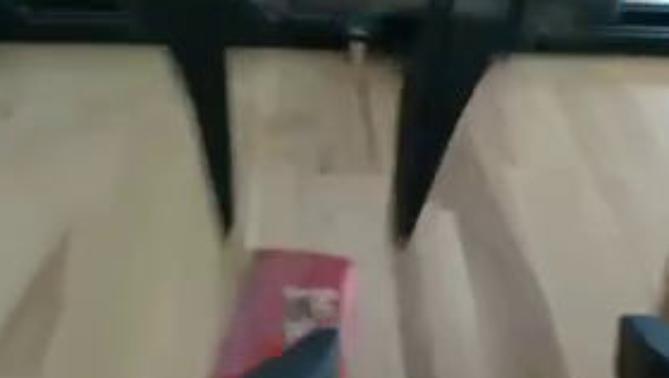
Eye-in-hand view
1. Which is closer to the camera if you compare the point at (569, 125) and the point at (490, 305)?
the point at (490, 305)
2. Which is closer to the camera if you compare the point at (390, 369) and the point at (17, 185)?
the point at (390, 369)
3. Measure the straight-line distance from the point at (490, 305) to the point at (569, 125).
21.7 centimetres
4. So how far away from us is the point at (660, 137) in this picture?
58.2 centimetres
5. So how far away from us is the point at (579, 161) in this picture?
55.6 centimetres
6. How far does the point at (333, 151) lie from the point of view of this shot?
55.8 centimetres
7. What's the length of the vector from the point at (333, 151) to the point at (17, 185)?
20.7 centimetres
